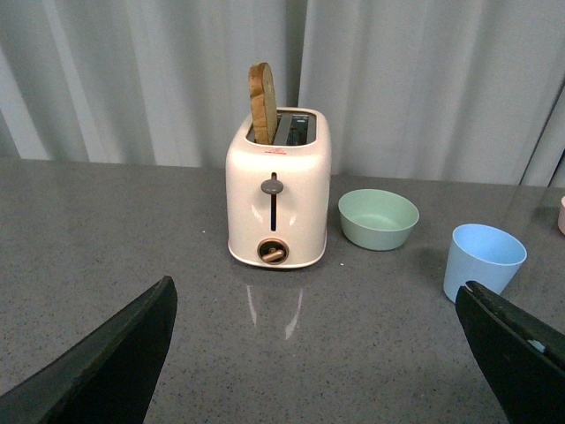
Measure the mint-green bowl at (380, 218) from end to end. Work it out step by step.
Actual span ≈ 11.4 cm
Opposite edges: (341, 219), (418, 219)
Span in pixels = 418 − 341 = 77 px
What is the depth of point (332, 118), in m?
0.681
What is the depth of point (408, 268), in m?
0.485
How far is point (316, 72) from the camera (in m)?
0.619
